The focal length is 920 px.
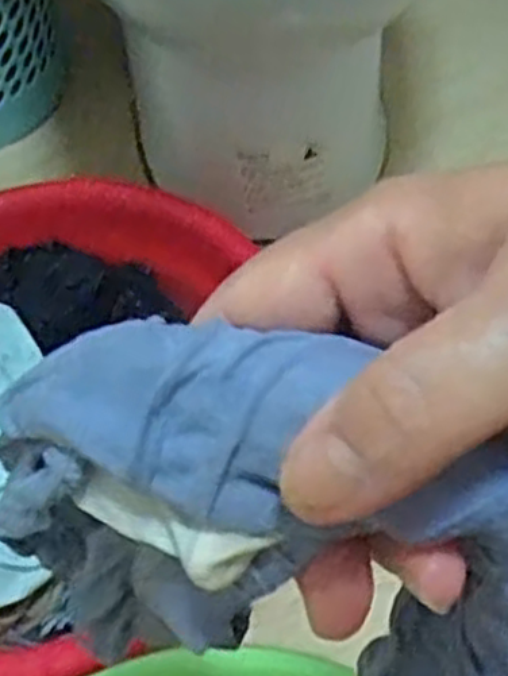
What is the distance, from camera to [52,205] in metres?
0.725

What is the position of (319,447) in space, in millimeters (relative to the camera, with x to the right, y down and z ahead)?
(13, 20, 174)

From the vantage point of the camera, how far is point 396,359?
0.169 meters

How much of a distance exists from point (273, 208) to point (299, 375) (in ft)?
2.126

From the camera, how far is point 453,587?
0.201 metres

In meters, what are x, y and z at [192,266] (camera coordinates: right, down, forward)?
(-0.048, -0.059, 0.740)

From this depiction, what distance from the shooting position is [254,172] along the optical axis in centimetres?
78.3

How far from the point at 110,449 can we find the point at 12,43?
734mm

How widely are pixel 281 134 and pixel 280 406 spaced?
60.7 cm

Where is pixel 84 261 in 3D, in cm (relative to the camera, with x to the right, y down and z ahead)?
(-13.4, -6.4, 75.2)

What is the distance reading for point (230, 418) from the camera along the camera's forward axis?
0.600 ft

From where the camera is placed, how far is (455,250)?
17.9 cm

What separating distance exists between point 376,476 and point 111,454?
5.4 cm

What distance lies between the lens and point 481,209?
17.6 centimetres

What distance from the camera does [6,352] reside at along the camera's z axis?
2.058 ft

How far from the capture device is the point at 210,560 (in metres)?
0.190
